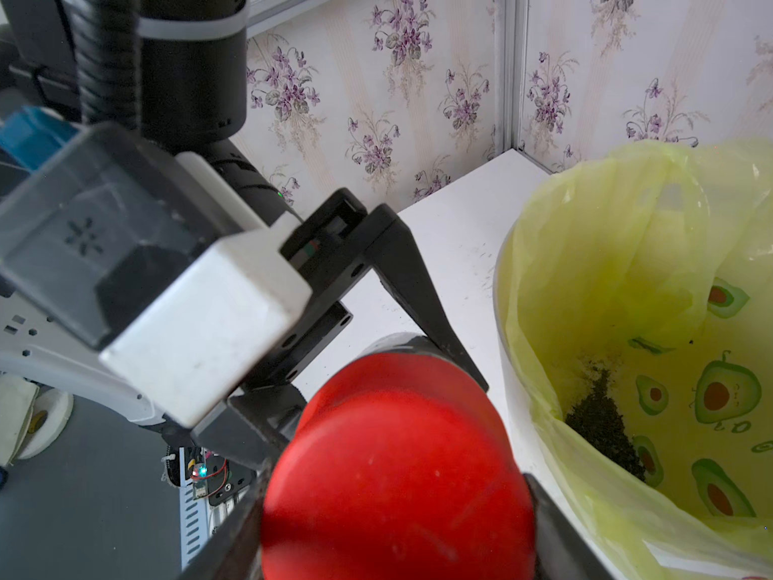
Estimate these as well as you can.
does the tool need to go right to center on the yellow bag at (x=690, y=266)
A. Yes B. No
A
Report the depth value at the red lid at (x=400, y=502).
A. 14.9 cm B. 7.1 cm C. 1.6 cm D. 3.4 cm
B
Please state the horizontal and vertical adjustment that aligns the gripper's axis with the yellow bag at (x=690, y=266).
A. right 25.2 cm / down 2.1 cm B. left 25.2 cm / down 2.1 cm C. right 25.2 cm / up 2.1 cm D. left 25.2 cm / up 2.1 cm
A
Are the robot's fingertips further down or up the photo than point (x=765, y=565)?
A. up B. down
A
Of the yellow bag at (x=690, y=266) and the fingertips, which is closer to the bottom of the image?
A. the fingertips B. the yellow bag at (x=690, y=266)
A
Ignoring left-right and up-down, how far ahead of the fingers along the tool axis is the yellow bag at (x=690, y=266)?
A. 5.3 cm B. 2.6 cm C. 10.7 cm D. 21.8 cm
D
